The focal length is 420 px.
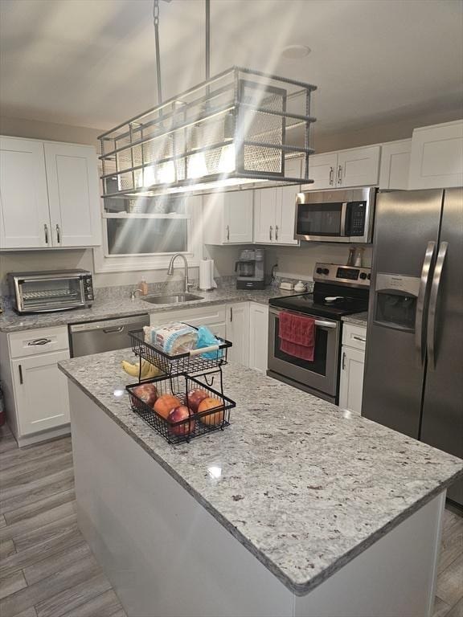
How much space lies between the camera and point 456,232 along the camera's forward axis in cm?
234

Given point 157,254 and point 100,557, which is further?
point 157,254

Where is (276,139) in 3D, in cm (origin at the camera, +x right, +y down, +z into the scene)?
(15, -55, 137)

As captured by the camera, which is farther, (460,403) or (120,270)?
(120,270)

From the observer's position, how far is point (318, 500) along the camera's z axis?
112cm

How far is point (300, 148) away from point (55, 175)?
8.52ft

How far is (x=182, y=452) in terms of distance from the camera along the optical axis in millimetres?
1351

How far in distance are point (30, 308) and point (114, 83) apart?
5.65ft

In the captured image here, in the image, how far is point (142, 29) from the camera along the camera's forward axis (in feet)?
6.24

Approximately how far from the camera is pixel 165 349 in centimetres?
154

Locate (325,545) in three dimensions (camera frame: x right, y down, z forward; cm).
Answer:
(21, 53, 95)

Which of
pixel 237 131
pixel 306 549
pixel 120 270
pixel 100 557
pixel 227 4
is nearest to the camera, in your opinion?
pixel 306 549

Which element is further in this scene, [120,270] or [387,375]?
[120,270]

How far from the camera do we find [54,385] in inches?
126

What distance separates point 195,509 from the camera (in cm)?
129

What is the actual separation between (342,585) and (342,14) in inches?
80.3

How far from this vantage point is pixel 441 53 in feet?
6.97

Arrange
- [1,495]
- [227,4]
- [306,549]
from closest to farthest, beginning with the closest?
[306,549]
[227,4]
[1,495]

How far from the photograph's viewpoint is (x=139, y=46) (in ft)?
6.81

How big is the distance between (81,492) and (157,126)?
6.10ft

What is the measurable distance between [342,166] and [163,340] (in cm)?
262

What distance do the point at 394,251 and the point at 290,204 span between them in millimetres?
1606

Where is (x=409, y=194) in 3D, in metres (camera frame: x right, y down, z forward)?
(1.07, -0.69, 2.54)
